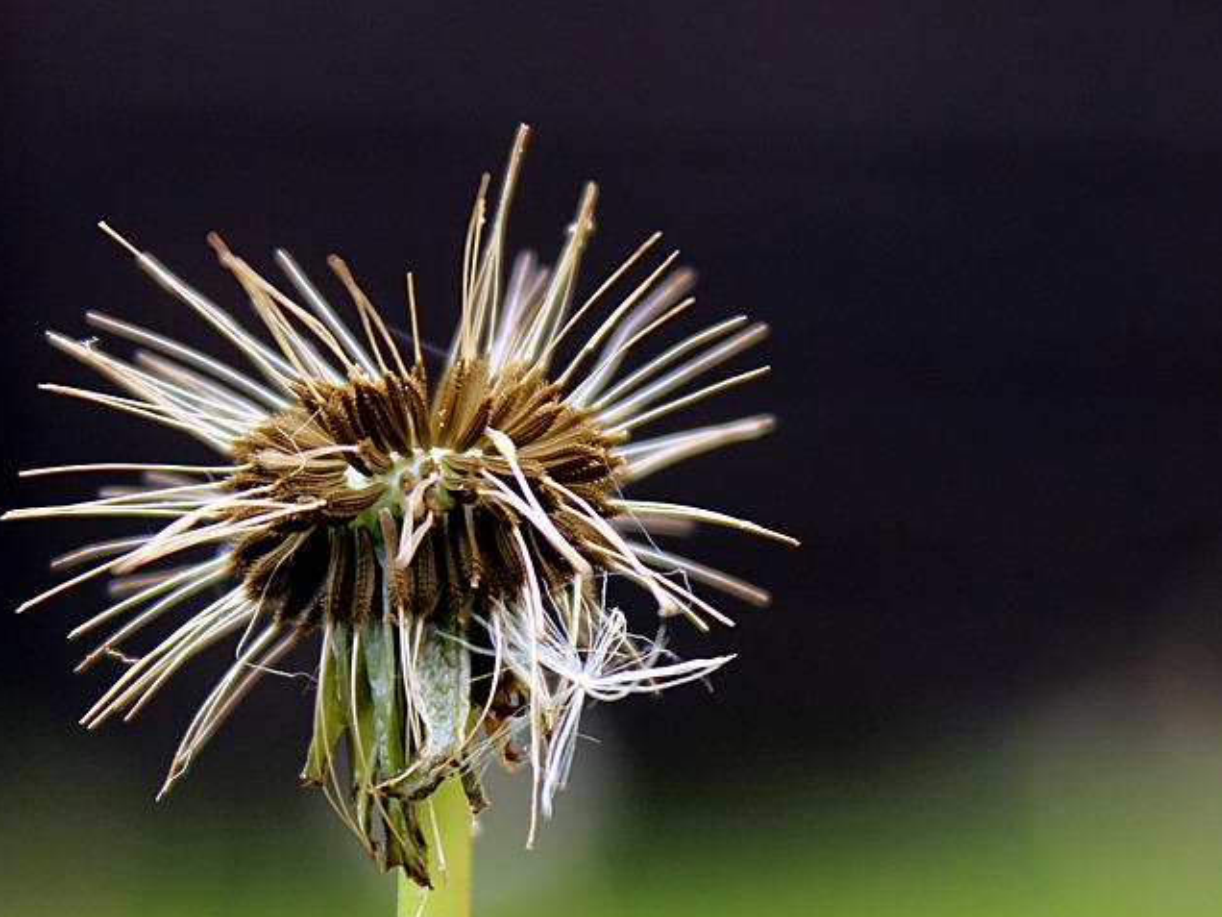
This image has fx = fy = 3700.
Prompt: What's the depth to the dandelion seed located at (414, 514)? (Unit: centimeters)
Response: 13.1

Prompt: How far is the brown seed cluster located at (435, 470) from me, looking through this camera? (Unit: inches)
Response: 5.3

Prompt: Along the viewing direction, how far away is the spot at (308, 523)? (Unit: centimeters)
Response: 13.6

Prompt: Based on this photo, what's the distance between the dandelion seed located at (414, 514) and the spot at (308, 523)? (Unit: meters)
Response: 0.006

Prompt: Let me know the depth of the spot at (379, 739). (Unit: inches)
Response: 5.3

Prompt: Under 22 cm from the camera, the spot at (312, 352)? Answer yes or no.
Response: Yes.

